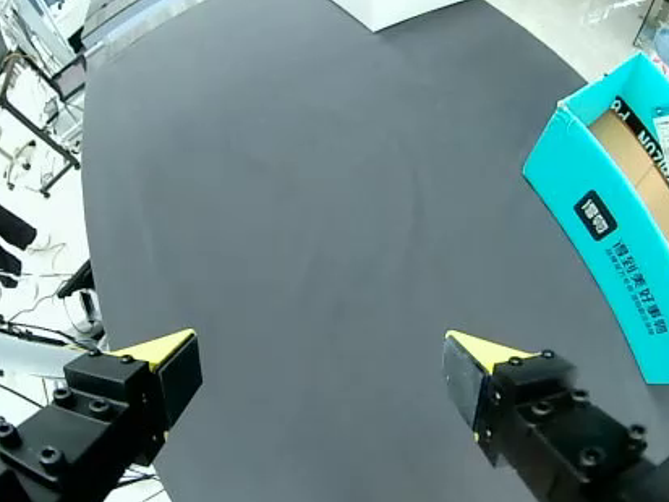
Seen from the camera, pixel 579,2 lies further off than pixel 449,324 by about 1170mm.
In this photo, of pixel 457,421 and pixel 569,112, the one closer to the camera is pixel 569,112.
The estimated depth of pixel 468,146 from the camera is 465mm.
